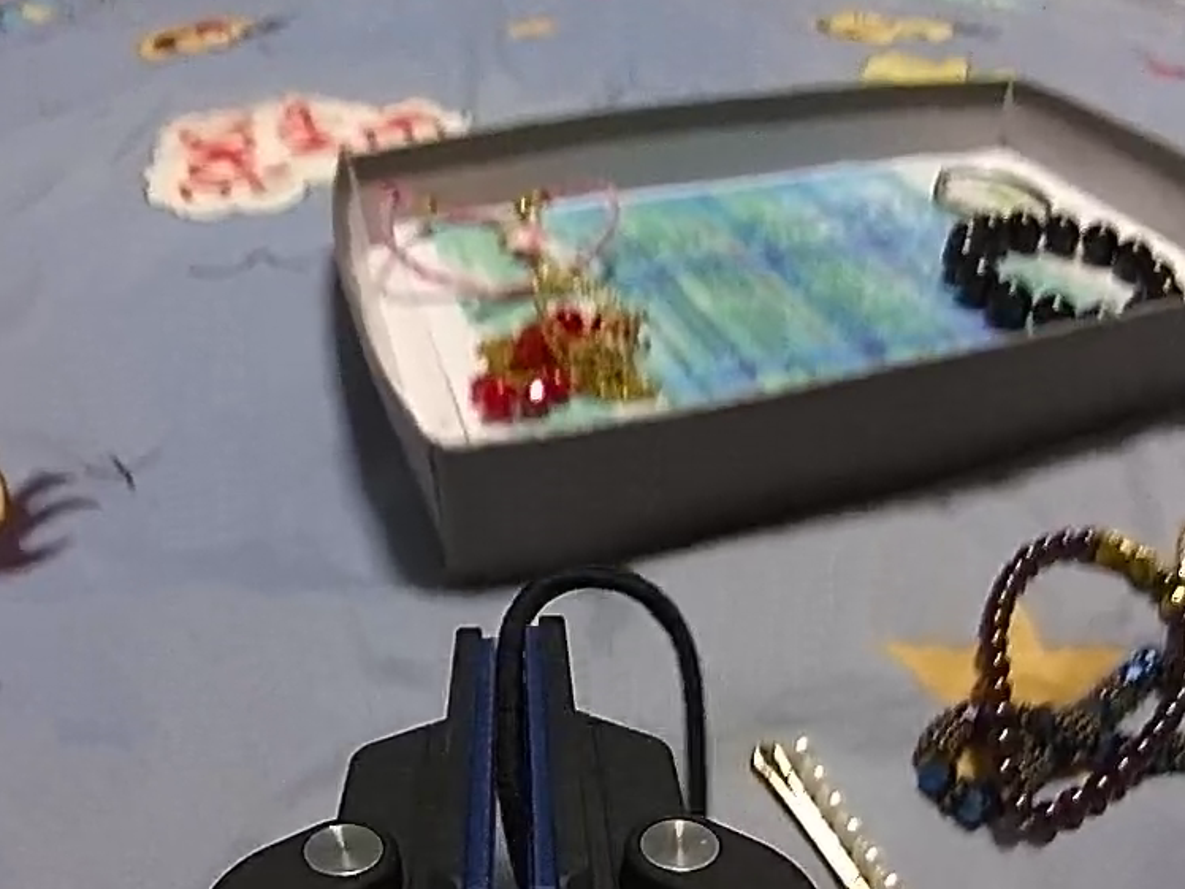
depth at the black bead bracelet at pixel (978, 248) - 29.0cm
